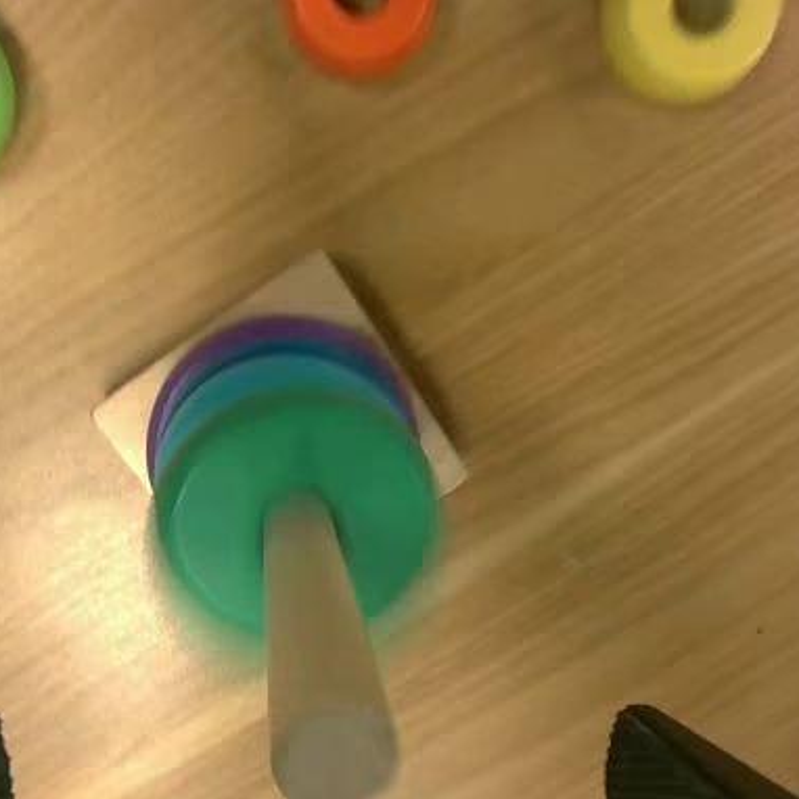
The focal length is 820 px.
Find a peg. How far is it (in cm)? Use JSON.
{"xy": [318, 655], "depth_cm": 10.1}
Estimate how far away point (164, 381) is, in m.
0.240
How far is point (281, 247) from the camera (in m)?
0.254
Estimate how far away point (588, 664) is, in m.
0.291
